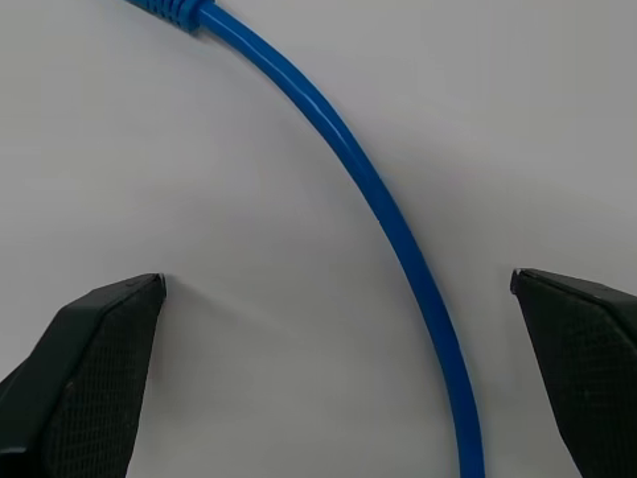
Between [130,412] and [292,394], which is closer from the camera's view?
[130,412]

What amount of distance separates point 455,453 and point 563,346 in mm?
38

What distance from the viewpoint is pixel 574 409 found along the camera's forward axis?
81mm

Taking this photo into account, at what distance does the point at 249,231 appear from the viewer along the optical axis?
10.9 cm

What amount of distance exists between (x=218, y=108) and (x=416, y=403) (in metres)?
0.07

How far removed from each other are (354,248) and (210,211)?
3.1 centimetres

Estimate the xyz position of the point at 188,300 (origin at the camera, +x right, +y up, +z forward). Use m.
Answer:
(-0.027, -0.013, 0.107)

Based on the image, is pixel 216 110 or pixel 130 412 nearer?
pixel 130 412

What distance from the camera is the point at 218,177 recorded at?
0.11m

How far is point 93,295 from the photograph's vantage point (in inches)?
3.19

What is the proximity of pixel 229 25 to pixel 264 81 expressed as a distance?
1.3 centimetres

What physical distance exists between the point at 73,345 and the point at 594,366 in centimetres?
7.2

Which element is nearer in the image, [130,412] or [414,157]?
[130,412]

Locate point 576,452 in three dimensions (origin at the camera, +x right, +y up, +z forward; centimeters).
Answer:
(3.9, -3.2, 8.0)

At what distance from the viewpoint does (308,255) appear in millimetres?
110

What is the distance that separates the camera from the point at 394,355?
0.11 metres

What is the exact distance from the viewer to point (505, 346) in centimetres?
11.1

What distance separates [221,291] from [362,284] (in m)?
0.03

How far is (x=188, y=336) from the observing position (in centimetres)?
10.6

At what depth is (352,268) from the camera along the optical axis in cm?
11.1

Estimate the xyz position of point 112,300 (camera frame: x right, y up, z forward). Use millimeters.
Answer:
(-31, -9, 78)
